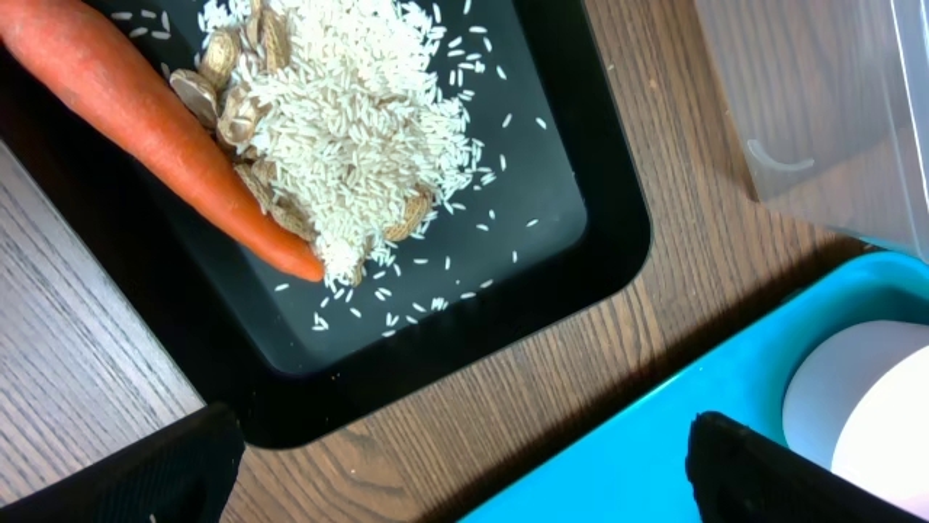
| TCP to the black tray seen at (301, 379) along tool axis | 103 mm. |
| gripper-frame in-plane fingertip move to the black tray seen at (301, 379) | 77 mm left and 74 mm down. |
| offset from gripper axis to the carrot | 126 mm left and 71 mm up. |
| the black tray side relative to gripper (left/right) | Left. |
